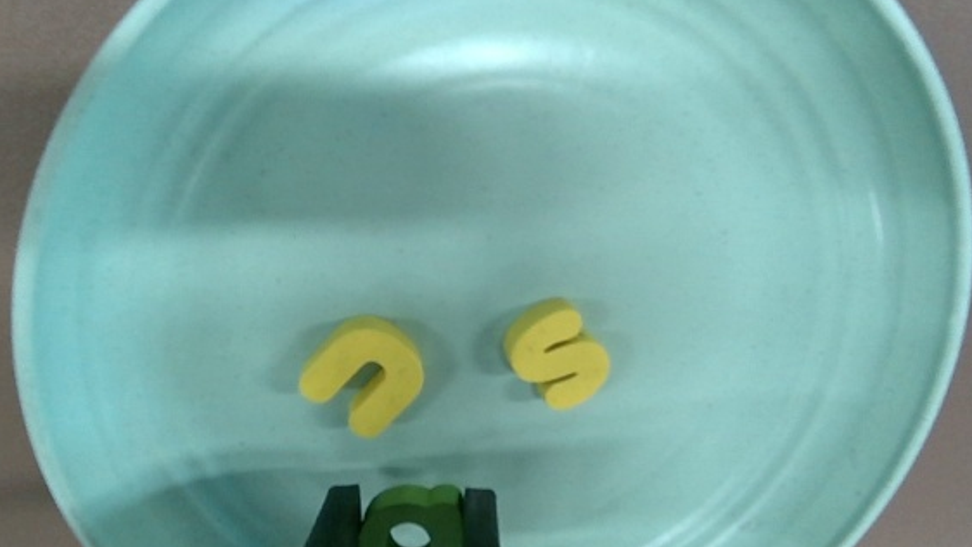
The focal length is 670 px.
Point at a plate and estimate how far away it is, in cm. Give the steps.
Location: (429, 101)
Edges: (31, 194), (969, 277)
Apparent size = √((969 - 31)² + (277 - 194)²) = 942 px
Physical size ≈ 18.8 cm
Distance from the camera = focal length × physical size / apparent size = 670 × 18.8 / 942 = 13.4 cm
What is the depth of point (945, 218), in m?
0.142
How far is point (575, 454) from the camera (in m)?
0.170
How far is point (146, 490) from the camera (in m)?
0.146
